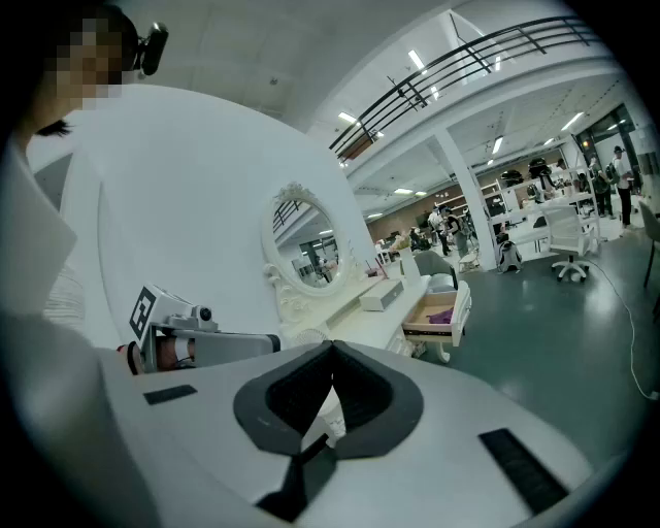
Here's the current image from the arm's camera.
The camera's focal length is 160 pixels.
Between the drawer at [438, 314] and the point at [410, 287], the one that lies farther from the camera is the point at [410, 287].
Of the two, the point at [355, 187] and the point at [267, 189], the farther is the point at [355, 187].
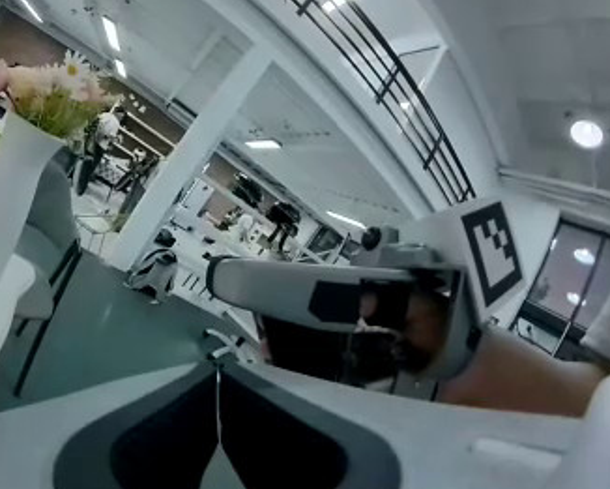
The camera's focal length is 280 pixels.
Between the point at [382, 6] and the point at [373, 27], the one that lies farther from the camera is the point at [382, 6].
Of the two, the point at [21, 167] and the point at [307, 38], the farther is the point at [307, 38].
